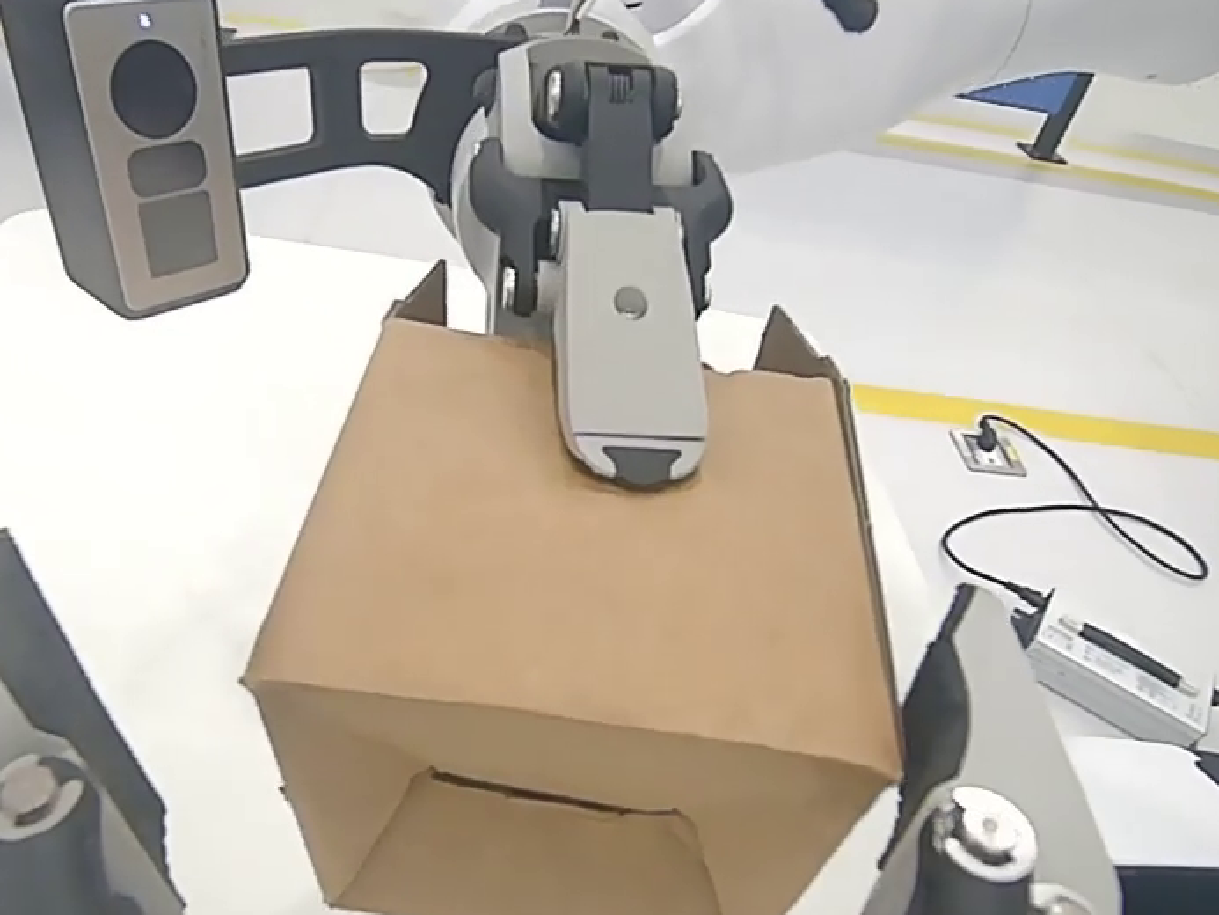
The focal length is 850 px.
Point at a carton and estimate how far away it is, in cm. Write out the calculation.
Location: (570, 560)
Endpoints: (271, 607), (889, 684)
Size in the image = √((889 - 271)² + (684 - 607)²) = 623 px
Actual size ≈ 8.0 cm
Distance = focal length × actual size / size in the image = 850 × 8.0 / 623 = 10.9 cm
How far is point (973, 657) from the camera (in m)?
0.101
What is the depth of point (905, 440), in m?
1.631
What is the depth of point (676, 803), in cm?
11.5
